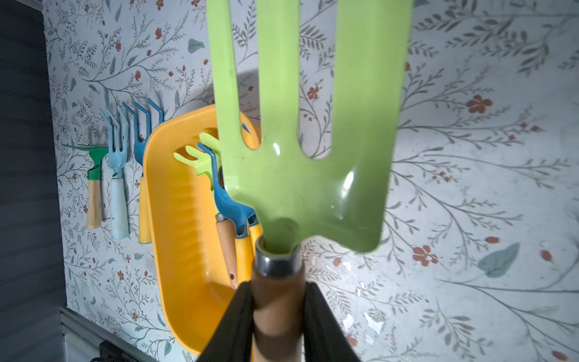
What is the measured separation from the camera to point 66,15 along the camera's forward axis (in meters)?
0.424

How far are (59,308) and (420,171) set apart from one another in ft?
2.819

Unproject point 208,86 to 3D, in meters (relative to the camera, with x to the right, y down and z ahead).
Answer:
(-0.102, -0.119, 0.284)

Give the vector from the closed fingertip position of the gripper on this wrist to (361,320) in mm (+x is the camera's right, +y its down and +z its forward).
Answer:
(86, 93, 123)

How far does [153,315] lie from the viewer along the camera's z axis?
14.42 inches

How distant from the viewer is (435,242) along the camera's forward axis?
187 millimetres

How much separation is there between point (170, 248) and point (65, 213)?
427 millimetres

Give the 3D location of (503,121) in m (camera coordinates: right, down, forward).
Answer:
(0.178, -0.042, 0.162)

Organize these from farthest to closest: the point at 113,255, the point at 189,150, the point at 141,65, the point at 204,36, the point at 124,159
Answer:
the point at 113,255
the point at 124,159
the point at 141,65
the point at 204,36
the point at 189,150

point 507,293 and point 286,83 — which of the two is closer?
point 286,83

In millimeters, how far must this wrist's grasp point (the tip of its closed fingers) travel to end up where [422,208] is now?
163

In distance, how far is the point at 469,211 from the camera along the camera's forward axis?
175mm

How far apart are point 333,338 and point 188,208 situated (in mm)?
273

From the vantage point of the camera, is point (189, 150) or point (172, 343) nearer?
point (189, 150)

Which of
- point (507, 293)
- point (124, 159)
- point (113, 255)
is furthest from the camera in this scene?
point (113, 255)

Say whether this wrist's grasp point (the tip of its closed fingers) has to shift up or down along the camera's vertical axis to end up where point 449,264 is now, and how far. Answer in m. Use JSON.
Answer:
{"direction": "down", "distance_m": 0.022}

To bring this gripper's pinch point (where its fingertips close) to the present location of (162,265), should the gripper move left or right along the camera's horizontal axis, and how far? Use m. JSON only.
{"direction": "left", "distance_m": 0.147}

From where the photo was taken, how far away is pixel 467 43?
16.8 cm

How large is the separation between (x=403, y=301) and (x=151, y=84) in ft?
1.437

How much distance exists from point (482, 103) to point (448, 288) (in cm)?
15.3

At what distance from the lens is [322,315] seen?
0.071 metres

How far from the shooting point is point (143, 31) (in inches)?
13.00

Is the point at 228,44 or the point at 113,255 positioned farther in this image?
the point at 113,255

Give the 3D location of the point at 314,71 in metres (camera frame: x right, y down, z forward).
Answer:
(0.036, -0.108, 0.222)

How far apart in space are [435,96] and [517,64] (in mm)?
54

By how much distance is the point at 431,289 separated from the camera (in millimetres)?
190

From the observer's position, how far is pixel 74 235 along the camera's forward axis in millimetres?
470
